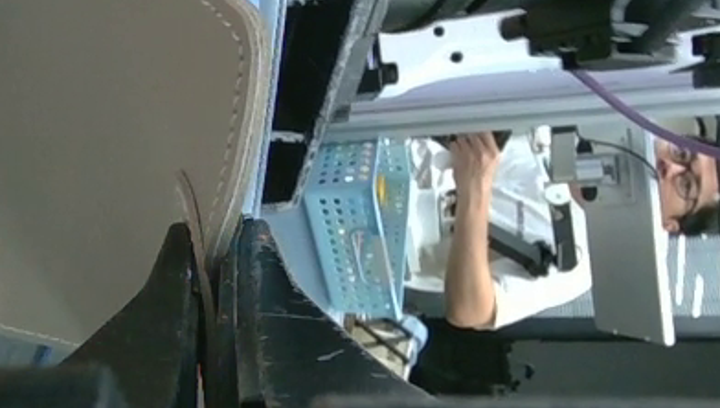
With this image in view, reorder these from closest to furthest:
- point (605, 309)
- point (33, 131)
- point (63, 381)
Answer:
point (63, 381), point (33, 131), point (605, 309)

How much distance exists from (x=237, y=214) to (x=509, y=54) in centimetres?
40.2

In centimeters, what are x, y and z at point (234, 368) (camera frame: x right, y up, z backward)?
(-1.4, -1.8, -8.7)

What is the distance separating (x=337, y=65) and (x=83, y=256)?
0.073 metres

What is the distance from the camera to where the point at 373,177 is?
0.880 meters

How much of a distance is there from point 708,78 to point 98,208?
472 mm

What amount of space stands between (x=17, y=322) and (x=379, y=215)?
72.4 cm

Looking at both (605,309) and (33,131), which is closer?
(33,131)

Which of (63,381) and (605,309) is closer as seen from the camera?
(63,381)

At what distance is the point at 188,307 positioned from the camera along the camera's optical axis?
0.099m

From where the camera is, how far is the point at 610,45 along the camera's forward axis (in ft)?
0.954

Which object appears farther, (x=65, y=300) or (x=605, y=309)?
(x=605, y=309)

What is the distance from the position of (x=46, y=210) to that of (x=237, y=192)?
0.054 m

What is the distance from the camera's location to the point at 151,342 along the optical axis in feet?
0.287

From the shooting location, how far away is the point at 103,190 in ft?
0.477

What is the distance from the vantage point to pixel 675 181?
1.084 metres

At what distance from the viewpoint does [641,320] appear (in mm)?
1127

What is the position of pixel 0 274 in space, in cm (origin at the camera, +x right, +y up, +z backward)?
(-8.0, -1.6, -16.9)

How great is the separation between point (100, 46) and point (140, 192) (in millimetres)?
27

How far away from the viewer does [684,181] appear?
107.2 cm

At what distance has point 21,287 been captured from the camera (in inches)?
6.58

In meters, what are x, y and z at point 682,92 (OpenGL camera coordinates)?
(0.310, 0.111, -0.831)

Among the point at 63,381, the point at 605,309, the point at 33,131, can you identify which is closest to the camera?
the point at 63,381
